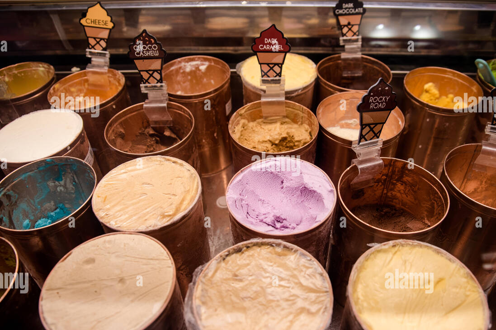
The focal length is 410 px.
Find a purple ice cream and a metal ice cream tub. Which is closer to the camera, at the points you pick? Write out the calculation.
Purple ice cream: pixel (281, 196), depth ≈ 77.0 cm
Metal ice cream tub: pixel (115, 301), depth ≈ 58.8 cm
Comparison: 58.8 < 77.0
Answer: metal ice cream tub
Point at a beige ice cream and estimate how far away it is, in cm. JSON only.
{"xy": [262, 301], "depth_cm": 59.8}
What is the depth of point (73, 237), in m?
0.72
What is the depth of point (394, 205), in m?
0.93
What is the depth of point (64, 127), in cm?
88.5
